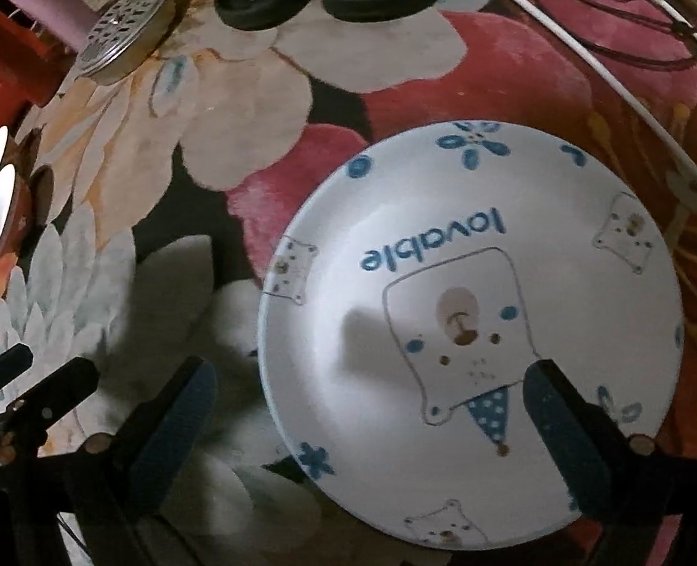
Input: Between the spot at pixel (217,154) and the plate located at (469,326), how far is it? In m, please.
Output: About 0.200 metres.
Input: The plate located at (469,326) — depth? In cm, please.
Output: Maybe 16.4 centimetres.
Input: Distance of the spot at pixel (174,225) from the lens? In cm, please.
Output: 24.2 centimetres from the camera.
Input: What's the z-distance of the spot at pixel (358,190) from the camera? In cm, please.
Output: The depth is 16.6 centimetres.
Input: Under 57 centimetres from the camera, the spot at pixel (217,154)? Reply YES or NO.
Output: YES
